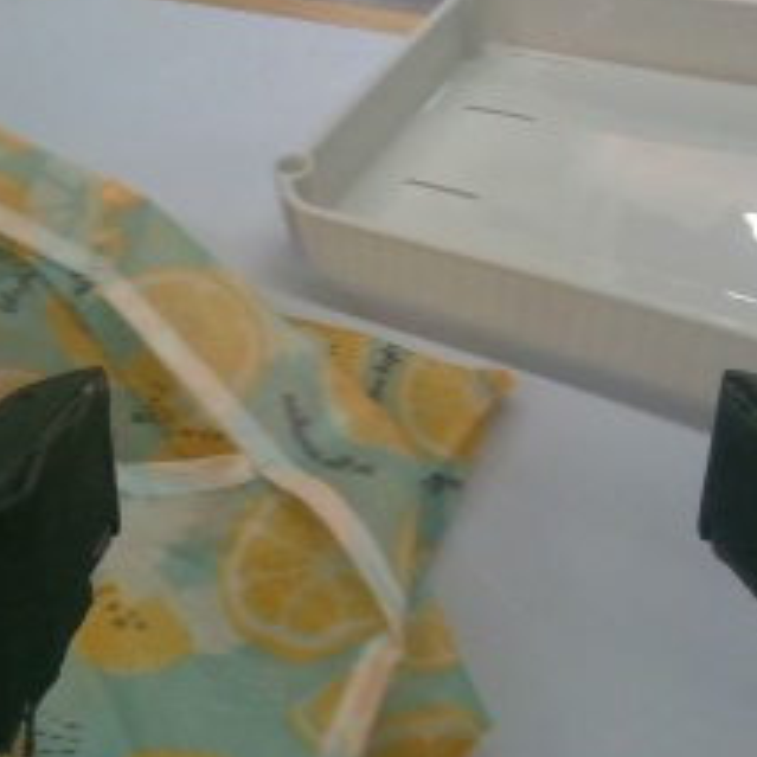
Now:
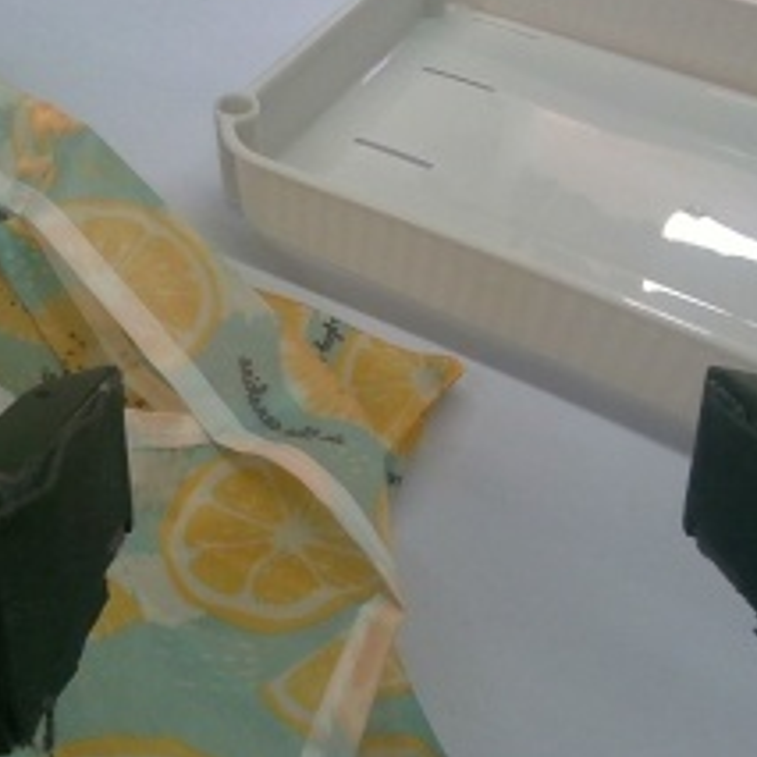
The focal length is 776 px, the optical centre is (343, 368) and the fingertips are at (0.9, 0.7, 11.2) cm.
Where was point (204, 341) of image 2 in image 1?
[252, 384]
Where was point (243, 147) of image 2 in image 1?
[300, 201]
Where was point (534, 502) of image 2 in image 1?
[589, 499]
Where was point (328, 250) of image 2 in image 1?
[385, 285]
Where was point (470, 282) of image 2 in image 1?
[517, 301]
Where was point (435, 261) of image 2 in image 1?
[483, 285]
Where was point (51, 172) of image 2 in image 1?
[120, 243]
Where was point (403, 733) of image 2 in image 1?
[444, 705]
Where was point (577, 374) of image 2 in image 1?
[626, 377]
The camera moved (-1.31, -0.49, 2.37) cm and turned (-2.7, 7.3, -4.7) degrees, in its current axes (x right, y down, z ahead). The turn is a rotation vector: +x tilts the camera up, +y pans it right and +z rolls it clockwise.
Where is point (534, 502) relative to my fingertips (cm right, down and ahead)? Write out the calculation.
Same point in image 1: (589, 499)
Lens distortion: small
With the camera's turn undone = (589, 499) rotated by (2.7, -7.3, 4.7) degrees = (473, 473)
Disparity in x = 473 - 534 = -61 px
Pixels from centre = 473 - 343 = 130 px
Depth = (focal length * move right - pixels from centre * move ahead) / disparity = (776 * (-1.31) - 130 * 2.37) / (-61) = (-1016.56 - 308.1) / (-61) = -1324.66 / (-61) = 21.7 cm
Right of the camera = (x - centre x) * depth / focal length = (534 - 343) * 21.7 / 776 = 5.3 cm
Down from the camera = (y - centre y) * depth / focal length = (502 - 368) * 21.7 / 776 = 3.7 cm
From the fingertips = (right, down, depth) - fingertips = (5.3, 3.7, 21.7) - (0.9, 0.7, 11.2) = (4.4, 3.0, 10.5) cm
Between the fingers? no
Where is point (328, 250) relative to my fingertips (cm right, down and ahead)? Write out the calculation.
Same point in image 1: (385, 285)
Lens distortion: small
With the camera's turn undone = (385, 285) rotated by (2.7, -7.3, 4.7) degrees = (294, 247)
Disparity in x = 294 - 328 = -34 px
Pixels from centre = 294 - 343 = -49 px
Depth = (focal length * move right - pixels from centre * move ahead) / disparity = (776 * (-1.31) - (-49) * 2.37) / (-34) = (-1016.56 - (-116.13)) / (-34) = -900.43 / (-34) = 26.5 cm
Right of the camera = (x - centre x) * depth / focal length = (328 - 343) * 26.5 / 776 = -0.5 cm
Down from the camera = (y - centre y) * depth / focal length = (250 - 368) * 26.5 / 776 = -4.0 cm
From the fingertips = (right, down, depth) - fingertips = (-0.5, -4.0, 26.5) - (0.9, 0.7, 11.2) = (-1.4, -4.7, 15.3) cm
Between the fingers? no
